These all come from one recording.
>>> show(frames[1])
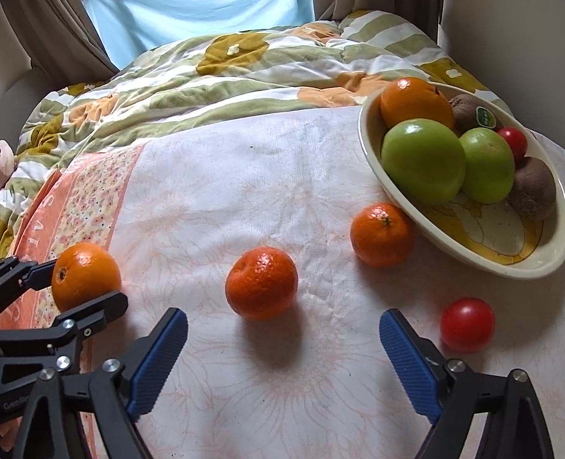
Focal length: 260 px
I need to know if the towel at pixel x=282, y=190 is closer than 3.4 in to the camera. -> No.
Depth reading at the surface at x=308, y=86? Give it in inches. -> 22.9 in.
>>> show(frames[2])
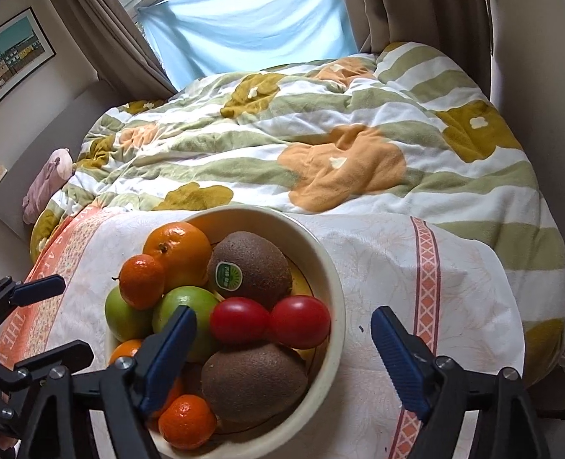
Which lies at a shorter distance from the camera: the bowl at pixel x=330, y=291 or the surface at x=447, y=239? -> The bowl at pixel x=330, y=291.
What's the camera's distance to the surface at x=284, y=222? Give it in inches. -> 7.3 in.
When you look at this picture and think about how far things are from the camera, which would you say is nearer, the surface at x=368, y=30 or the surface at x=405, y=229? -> The surface at x=405, y=229.
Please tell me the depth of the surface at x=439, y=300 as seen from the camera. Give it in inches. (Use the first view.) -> 5.1 in.
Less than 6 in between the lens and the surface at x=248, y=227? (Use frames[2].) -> No.
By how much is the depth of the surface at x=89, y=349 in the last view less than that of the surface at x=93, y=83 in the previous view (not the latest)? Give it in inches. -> 33.5 in.
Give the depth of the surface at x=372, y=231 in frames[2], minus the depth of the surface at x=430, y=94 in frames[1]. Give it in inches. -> 2.4 in.
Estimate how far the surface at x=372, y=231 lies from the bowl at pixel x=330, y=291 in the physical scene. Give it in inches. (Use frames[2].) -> 3.2 in.
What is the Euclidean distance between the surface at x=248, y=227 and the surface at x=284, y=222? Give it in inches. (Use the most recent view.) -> 1.5 in.
